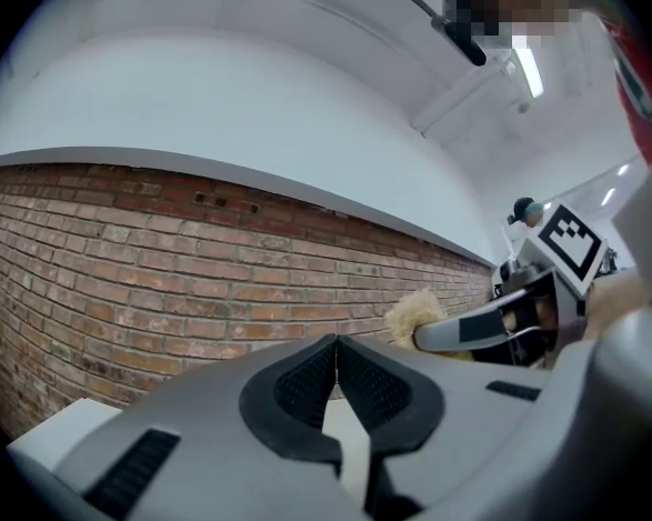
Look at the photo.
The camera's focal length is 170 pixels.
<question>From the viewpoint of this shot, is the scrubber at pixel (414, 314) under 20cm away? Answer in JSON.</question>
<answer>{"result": true}</answer>
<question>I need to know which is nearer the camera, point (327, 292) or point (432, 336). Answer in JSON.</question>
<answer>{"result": "point (432, 336)"}</answer>
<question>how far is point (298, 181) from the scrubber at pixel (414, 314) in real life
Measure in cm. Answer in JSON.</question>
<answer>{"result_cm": 53.0}</answer>
